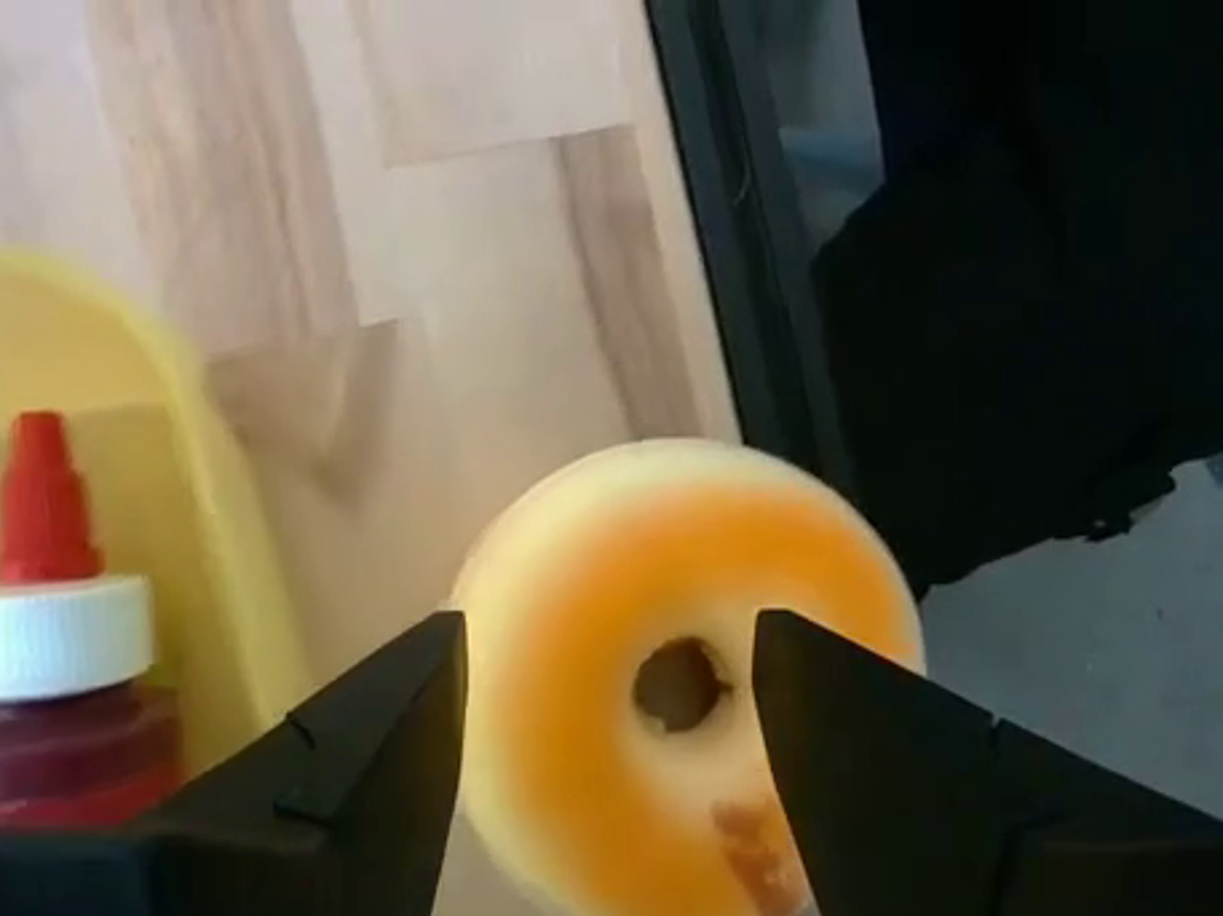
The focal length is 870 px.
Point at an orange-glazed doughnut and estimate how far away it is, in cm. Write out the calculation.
Pixel: (678, 681)
Edges: (551, 901), (772, 458)
Size in the image = √((772 - 551)² + (901 - 458)²) = 495 px
True size ≈ 7.5 cm
Depth = focal length × true size / size in the image = 870 × 7.5 / 495 = 13.2 cm
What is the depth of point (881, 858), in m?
0.076
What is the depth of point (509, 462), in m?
0.157
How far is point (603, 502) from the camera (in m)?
0.128
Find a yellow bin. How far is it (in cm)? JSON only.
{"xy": [250, 496], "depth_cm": 15.0}
